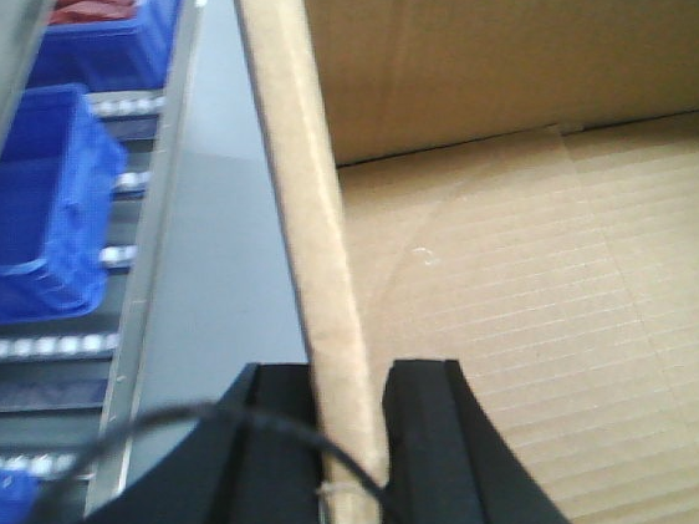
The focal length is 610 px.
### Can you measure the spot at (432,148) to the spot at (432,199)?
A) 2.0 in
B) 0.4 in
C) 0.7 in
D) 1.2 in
D

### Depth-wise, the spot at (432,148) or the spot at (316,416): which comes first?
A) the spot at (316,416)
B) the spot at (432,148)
A

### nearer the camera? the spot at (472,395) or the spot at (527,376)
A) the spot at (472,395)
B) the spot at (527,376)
A

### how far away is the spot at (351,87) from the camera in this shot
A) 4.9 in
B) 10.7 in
B

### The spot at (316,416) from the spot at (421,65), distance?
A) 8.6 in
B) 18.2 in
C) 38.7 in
A

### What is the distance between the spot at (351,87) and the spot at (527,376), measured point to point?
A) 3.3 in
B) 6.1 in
B

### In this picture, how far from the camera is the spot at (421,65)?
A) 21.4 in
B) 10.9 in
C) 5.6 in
B

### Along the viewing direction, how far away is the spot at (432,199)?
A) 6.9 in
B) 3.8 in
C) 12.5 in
C

